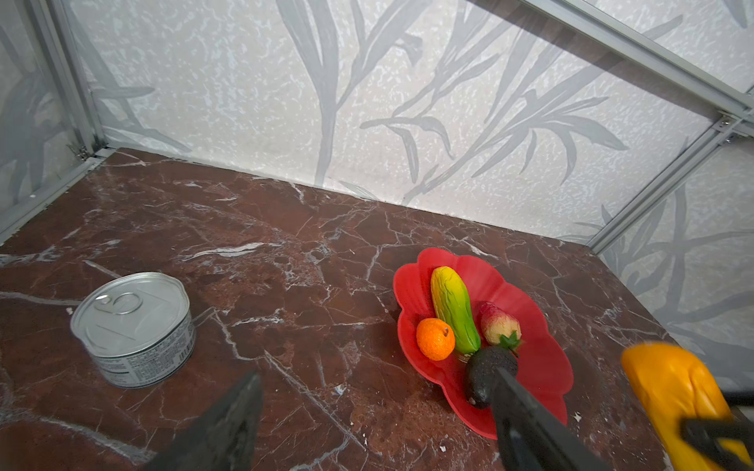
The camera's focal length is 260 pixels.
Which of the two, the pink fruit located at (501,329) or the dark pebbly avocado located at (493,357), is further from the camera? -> The pink fruit.
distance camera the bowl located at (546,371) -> 35.6 centimetres.
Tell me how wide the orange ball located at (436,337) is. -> 4.8 centimetres.
